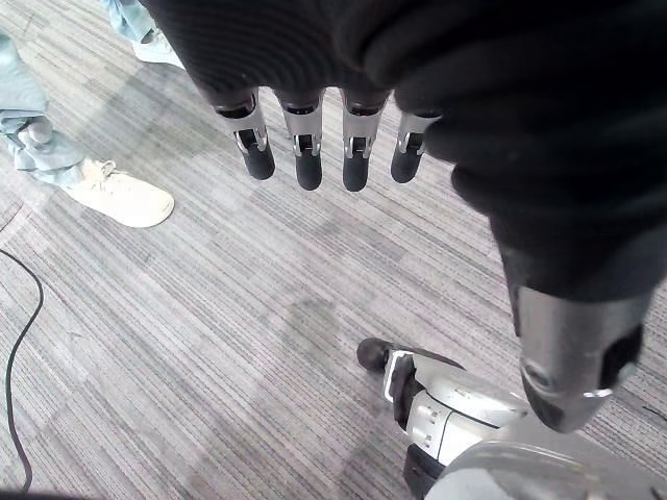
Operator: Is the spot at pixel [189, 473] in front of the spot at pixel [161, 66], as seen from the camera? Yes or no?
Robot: yes
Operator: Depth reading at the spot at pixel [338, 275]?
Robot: 638 mm
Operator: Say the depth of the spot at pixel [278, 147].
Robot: 751 mm
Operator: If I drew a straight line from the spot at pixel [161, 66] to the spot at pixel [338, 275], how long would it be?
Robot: 792 mm
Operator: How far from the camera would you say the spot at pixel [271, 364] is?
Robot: 594 mm
